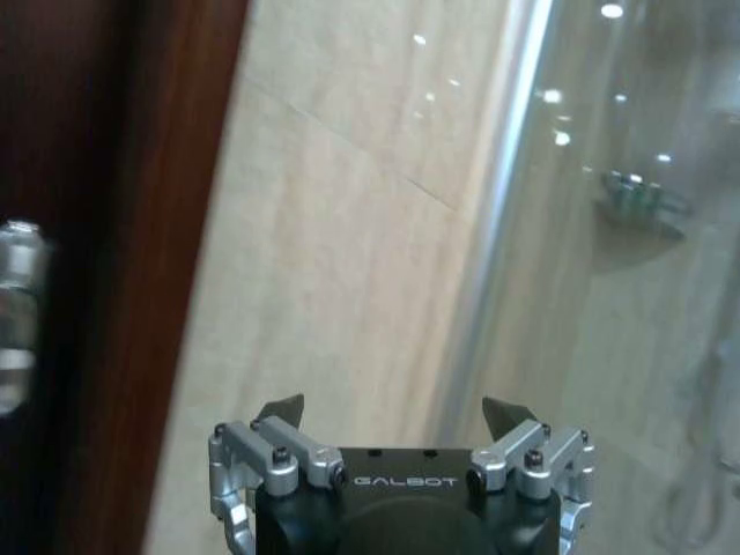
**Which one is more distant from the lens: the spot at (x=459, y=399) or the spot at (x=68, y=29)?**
the spot at (x=459, y=399)

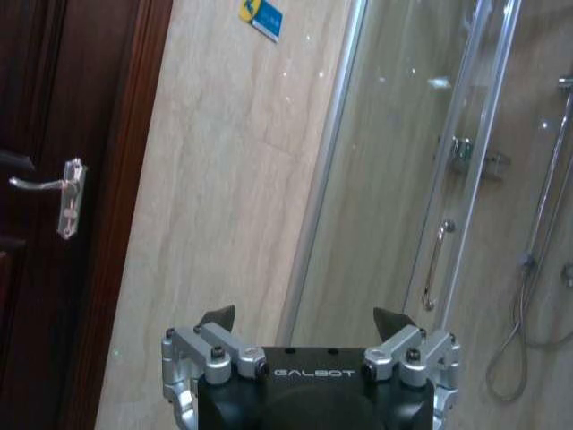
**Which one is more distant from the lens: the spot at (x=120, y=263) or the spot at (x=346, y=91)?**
the spot at (x=346, y=91)

